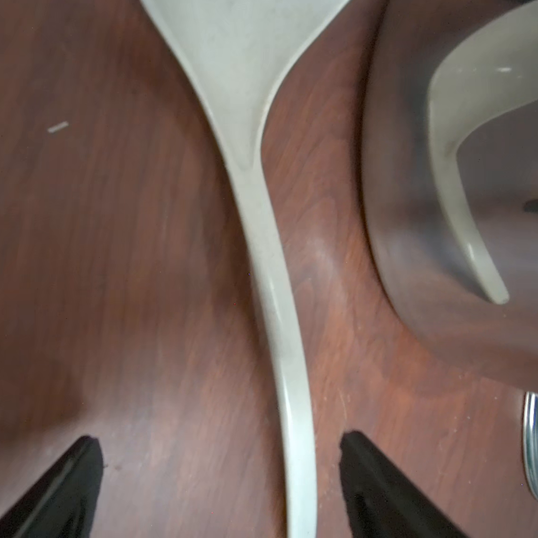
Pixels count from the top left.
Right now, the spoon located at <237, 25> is 128 millimeters from the gripper tips.
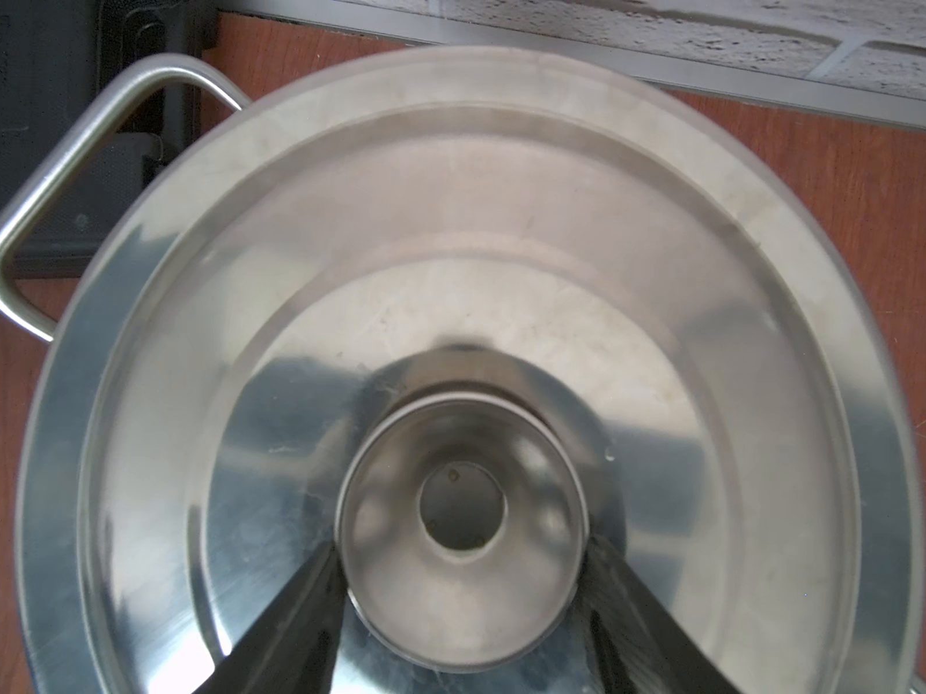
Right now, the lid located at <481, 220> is 81 millimeters from the gripper tips.
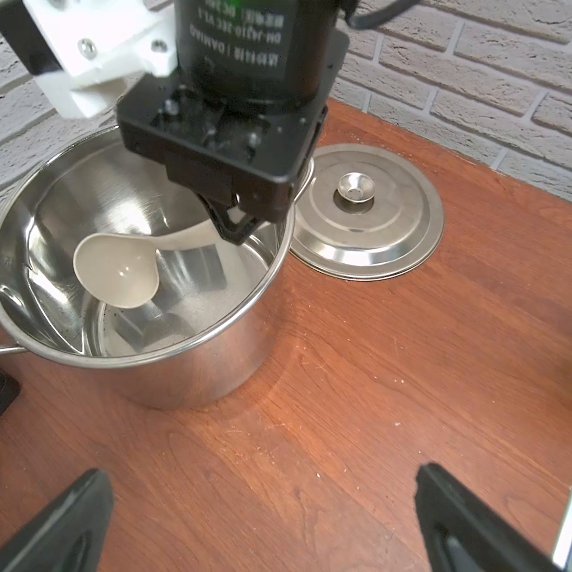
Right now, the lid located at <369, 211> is 431 millimeters from the gripper tips.
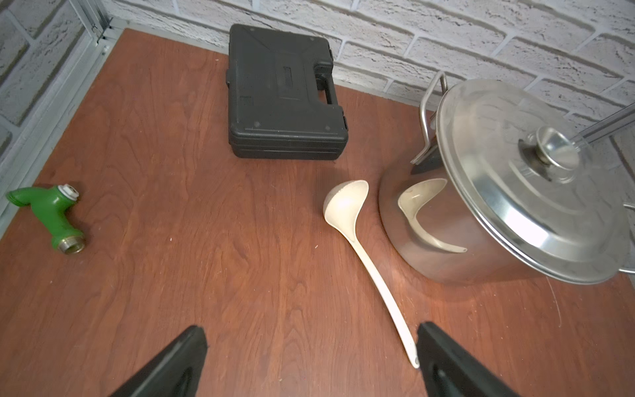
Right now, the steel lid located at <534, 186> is 291 millimeters from the gripper tips.
